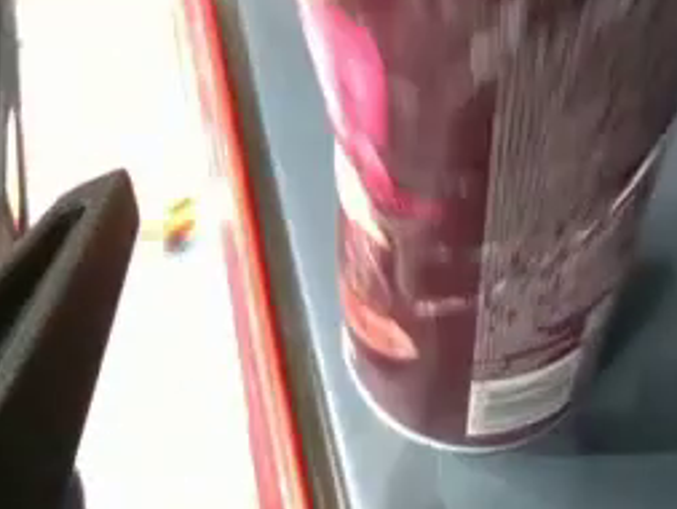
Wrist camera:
If I drew a straight line from point (266, 172) to point (46, 421), how long would it be?
A: 0.058 m
B: 0.104 m
C: 0.328 m
D: 0.184 m
Answer:
D
Find the distance between point (386, 451) and the camera.
A: 0.227 m
B: 0.392 m
Answer:
A
Is point (46, 421) nearer to the camera than point (266, 172), or the other way round?
A: point (46, 421)
B: point (266, 172)
Answer:
A
How far into the scene is point (480, 429), counting from the camera?
A: 0.354 m
B: 0.100 m
C: 0.189 m
D: 0.054 m
Answer:
C
Estimate the camera's range to point (266, 263).
A: 0.676 m
B: 0.259 m
C: 0.418 m
Answer:
B
